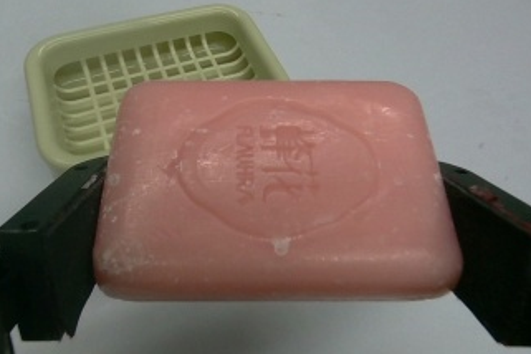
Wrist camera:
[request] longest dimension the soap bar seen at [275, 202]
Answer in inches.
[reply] close to 2.9in
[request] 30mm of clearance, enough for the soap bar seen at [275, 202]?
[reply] No.
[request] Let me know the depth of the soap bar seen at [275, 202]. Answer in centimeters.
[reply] Somewhere near 7.3cm.
